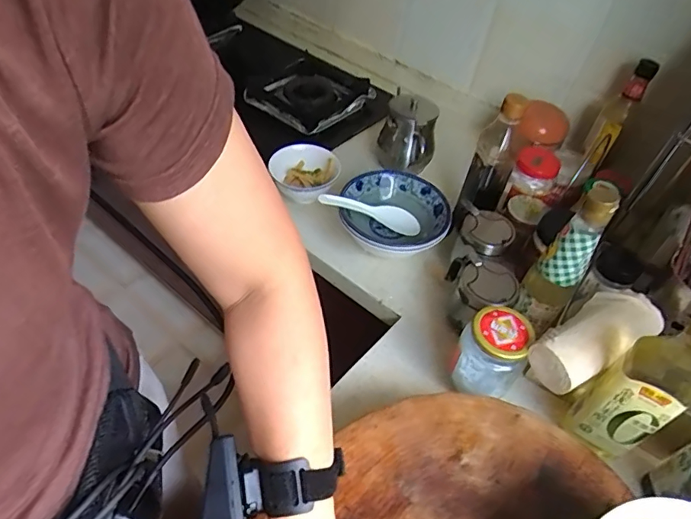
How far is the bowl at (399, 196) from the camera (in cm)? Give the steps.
Opposite edges: (338, 212), (451, 212)
Actual size across the line of sight ≈ 18.4 cm
Size in pixels = 451 - 338 = 113 px
Focal length ≈ 490 px
Depth = focal length * actual size / size in pixels = 490 * 18.4 / 113 = 79.8 cm
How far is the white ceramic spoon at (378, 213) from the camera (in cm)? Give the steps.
Opposite edges: (321, 194), (419, 232)
Actual size across the line of sight ≈ 16.7 cm
Size in pixels = sqrt((419 - 321)^2 + (232 - 194)^2) = 105 px
Depth = focal length * actual size / size in pixels = 490 * 16.7 / 105 = 77.9 cm
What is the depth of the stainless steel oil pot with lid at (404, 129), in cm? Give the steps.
Opposite edges: (416, 94), (400, 170)
Actual size across the line of sight ≈ 14.5 cm
Size in pixels = sqrt((416 - 400)^2 + (170 - 94)^2) = 78 px
Depth = focal length * actual size / size in pixels = 490 * 14.5 / 78 = 91.1 cm
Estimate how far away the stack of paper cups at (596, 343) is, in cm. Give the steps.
Opposite edges: (529, 376), (648, 299)
Actual size across the line of sight ≈ 16.4 cm
Size in pixels = sqrt((648 - 529)^2 + (376 - 299)^2) = 142 px
Depth = focal length * actual size / size in pixels = 490 * 16.4 / 142 = 56.6 cm
